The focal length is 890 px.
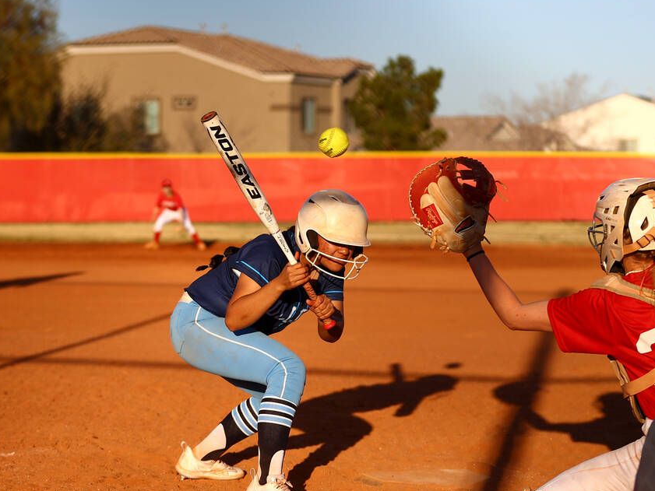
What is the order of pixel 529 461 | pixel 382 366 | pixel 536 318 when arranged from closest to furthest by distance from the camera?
pixel 536 318 < pixel 529 461 < pixel 382 366

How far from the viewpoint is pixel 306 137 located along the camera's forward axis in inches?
1512

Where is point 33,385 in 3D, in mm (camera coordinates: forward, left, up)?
(7100, 2388, -1137)

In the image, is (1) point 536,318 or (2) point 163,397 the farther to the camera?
(2) point 163,397

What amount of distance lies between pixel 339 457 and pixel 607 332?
2.27m

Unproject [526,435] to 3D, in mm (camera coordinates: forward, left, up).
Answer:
(6037, -1331, -1272)

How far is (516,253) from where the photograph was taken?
1975 cm

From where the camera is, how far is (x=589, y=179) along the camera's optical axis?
2219cm

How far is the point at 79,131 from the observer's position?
35.4 m

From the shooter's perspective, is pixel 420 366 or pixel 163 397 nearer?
pixel 163 397

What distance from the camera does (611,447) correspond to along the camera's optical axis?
571 cm

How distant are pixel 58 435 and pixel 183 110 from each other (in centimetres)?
3312

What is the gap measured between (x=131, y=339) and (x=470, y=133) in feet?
179

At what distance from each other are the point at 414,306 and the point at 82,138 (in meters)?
26.3

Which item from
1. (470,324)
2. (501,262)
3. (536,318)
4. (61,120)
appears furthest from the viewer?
(61,120)

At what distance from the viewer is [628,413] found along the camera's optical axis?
6.59 metres

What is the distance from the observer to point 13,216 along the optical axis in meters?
22.3

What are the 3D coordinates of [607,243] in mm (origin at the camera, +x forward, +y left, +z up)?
(3733, -1143, 8)

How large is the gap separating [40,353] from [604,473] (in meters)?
5.94

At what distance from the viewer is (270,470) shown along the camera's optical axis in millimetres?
4434

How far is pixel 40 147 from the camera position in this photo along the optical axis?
34.2 metres

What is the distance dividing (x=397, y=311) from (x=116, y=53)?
97.5 feet

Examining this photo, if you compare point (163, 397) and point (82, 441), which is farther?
point (163, 397)
